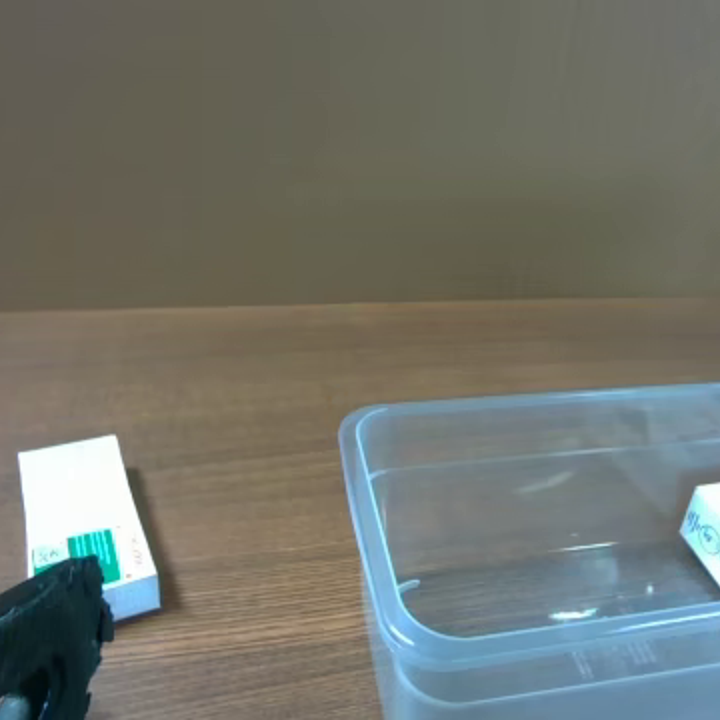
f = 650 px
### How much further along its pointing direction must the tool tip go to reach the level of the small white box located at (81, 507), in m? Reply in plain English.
Measured along the approach axis, the fingertips are short of the small white box located at (81, 507) by 0.184 m.

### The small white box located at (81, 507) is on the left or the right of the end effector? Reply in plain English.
To center on the small white box located at (81, 507), the arm must translate left.

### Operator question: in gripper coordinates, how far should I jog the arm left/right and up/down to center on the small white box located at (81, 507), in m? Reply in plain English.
To center the small white box located at (81, 507) on the tool axis, the gripper moves 0.169 m left and 0.133 m down.

